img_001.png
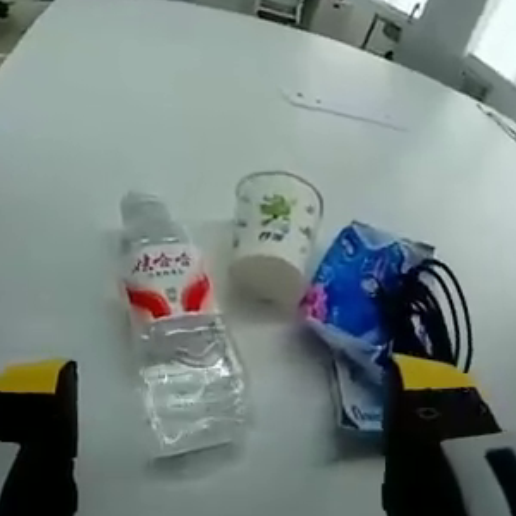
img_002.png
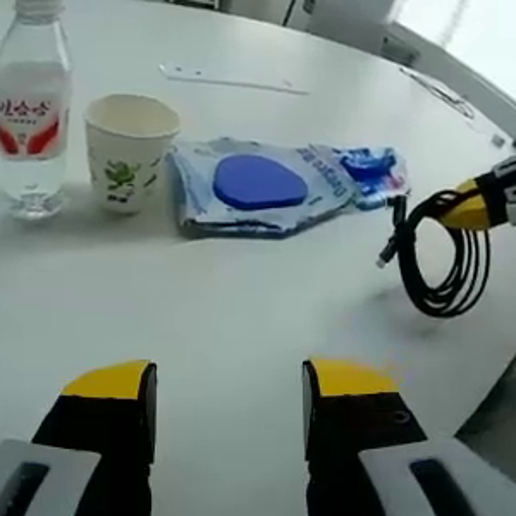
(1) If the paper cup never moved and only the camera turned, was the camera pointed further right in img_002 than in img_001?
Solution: yes
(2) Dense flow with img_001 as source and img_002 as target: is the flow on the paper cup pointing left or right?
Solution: left
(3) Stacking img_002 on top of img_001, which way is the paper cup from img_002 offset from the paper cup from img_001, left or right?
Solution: left
